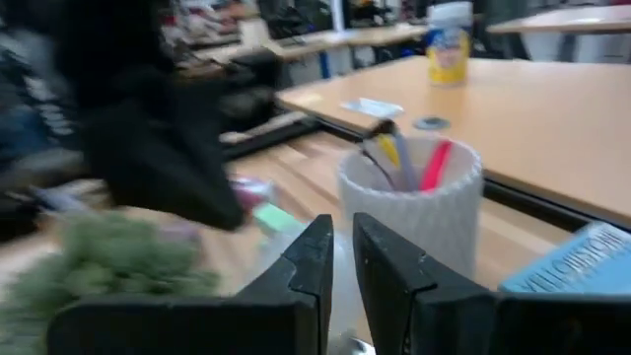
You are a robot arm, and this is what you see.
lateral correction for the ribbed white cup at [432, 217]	Right.
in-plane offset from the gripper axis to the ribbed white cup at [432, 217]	7.1 cm right and 5.1 cm down.
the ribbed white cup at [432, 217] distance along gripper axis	10.7 cm.
